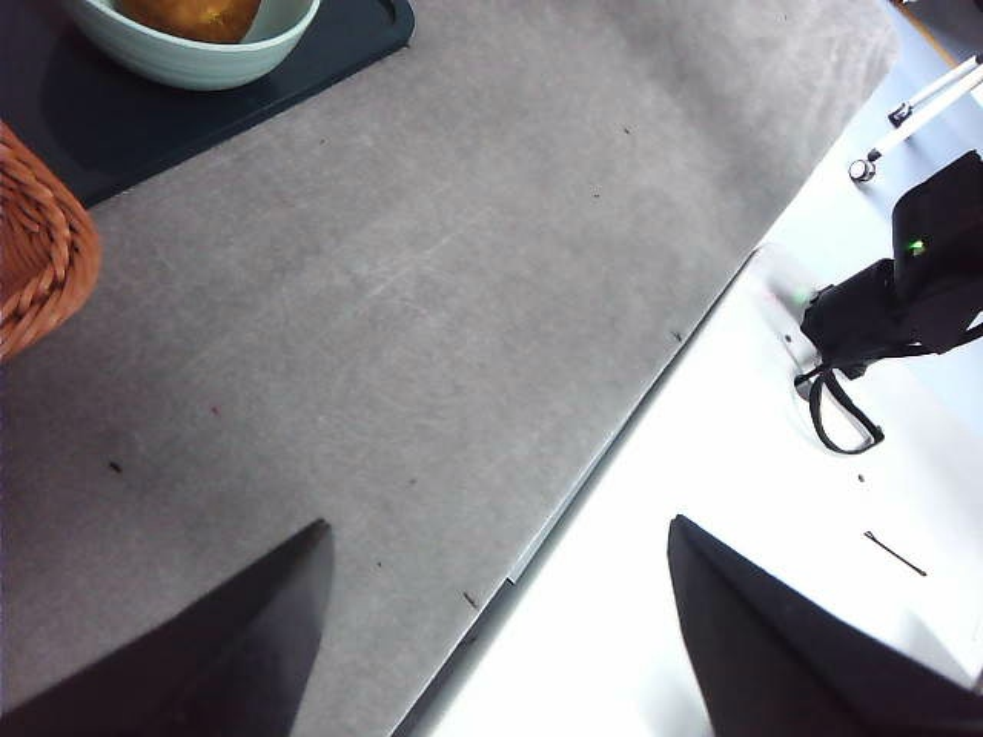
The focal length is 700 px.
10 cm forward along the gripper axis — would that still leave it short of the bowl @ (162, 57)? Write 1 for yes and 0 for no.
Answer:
1
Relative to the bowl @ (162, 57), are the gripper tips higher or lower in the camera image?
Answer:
Lower
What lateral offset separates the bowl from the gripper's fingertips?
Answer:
Left: 14.9 cm
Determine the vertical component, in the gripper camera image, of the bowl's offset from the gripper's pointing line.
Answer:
Up: 9.1 cm
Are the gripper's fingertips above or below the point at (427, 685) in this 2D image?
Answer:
Above
